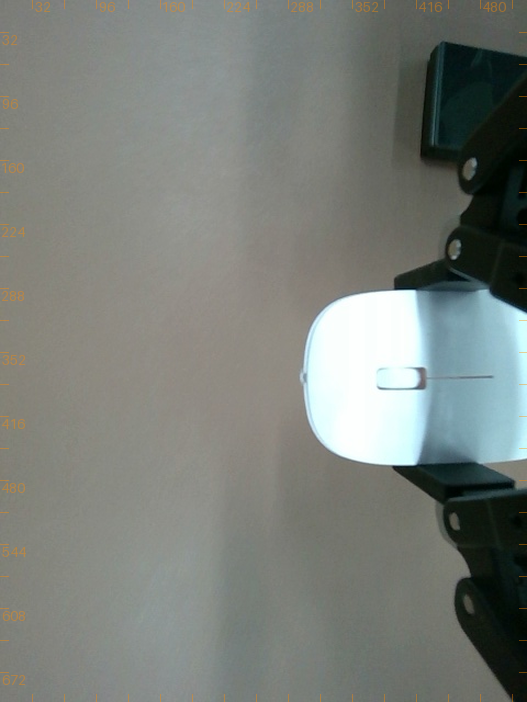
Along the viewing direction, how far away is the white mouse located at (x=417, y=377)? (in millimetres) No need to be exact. 129 millimetres
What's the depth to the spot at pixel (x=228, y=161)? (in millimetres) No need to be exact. 272 millimetres
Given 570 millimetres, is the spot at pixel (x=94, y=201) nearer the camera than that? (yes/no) yes
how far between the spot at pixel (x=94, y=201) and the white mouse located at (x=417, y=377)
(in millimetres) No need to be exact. 226 millimetres
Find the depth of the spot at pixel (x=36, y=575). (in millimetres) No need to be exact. 255 millimetres
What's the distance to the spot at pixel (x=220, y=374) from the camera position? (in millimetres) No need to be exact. 269 millimetres
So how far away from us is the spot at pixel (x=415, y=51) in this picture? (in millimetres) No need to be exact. 288 millimetres
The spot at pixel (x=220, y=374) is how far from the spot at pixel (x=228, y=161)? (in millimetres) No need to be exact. 136 millimetres
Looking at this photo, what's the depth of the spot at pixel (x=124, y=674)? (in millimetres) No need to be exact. 259 millimetres
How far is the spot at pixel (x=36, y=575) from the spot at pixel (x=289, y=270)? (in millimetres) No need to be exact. 243 millimetres
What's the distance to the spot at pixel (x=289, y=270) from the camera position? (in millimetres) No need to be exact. 275 millimetres
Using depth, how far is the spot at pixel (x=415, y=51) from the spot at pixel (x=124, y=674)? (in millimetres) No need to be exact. 446 millimetres
